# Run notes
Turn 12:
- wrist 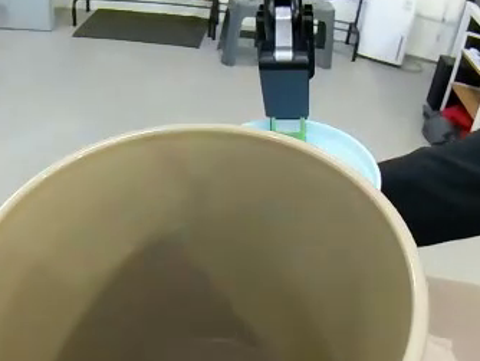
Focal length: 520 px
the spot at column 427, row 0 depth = 3.6 m.
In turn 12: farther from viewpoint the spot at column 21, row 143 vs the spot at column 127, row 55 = The spot at column 127, row 55.
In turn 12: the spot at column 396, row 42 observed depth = 3.6 m.
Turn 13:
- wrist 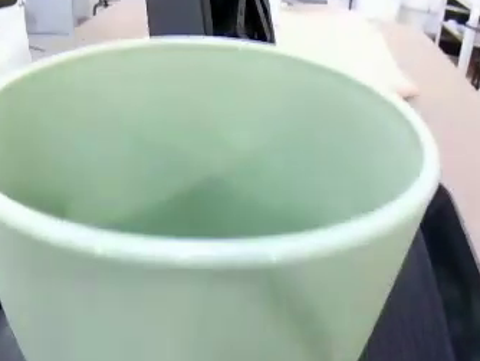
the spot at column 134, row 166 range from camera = 0.1 m.
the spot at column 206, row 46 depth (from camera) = 0.1 m.
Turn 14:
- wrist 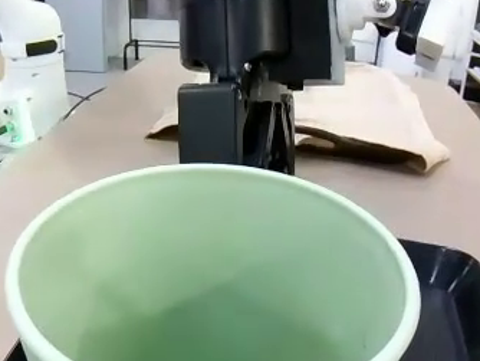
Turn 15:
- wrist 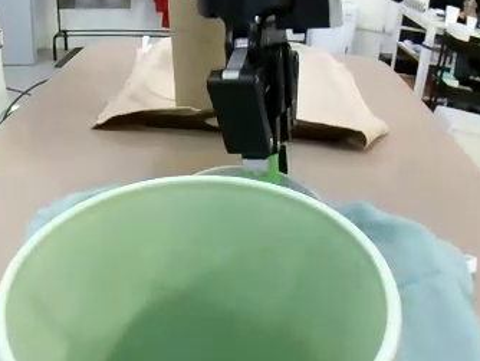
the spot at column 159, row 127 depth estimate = 0.6 m.
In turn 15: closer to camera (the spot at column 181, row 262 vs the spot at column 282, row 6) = The spot at column 181, row 262.
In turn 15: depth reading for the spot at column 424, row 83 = 3.0 m.
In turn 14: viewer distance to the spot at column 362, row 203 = 0.5 m.
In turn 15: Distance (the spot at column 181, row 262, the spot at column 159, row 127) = 0.5 m.
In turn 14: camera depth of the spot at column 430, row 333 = 0.3 m.
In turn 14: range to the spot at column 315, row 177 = 0.5 m.
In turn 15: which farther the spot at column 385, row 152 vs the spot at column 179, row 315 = The spot at column 385, row 152.
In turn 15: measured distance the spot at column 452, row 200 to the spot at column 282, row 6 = 0.3 m.
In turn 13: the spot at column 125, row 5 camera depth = 0.9 m.
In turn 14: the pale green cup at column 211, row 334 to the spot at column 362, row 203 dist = 0.4 m.
